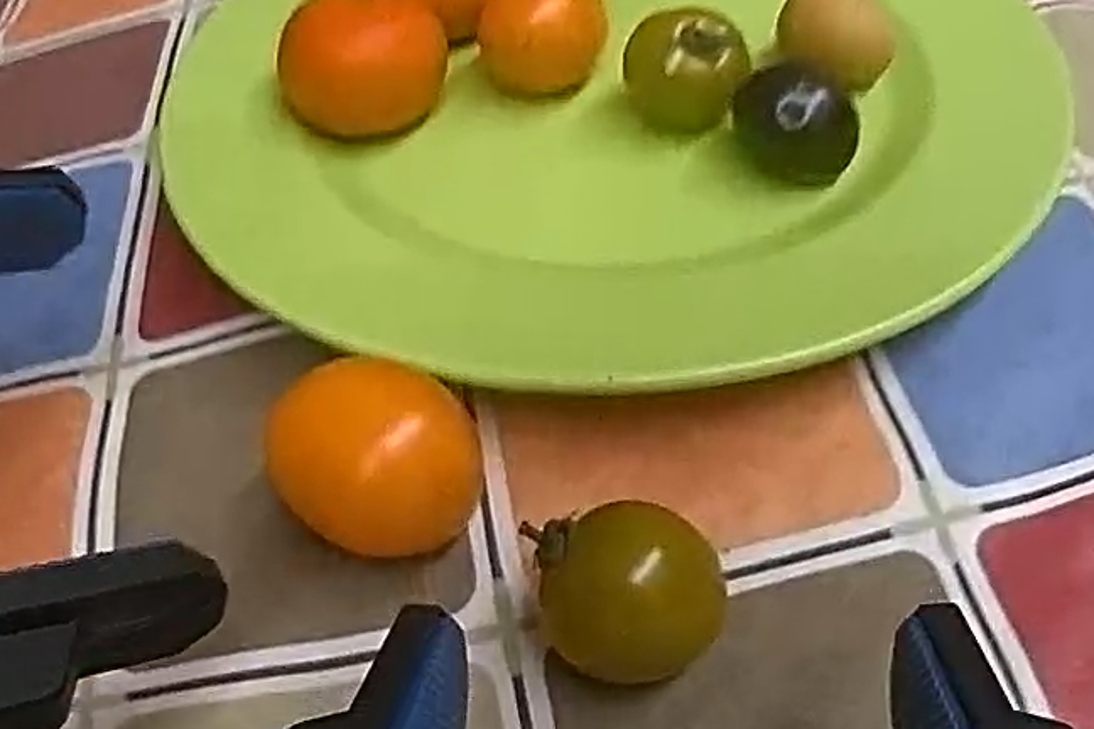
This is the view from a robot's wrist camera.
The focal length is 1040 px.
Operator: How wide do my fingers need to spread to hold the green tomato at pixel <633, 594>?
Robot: 1.1 in.
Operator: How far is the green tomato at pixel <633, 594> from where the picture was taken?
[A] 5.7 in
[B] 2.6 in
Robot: A
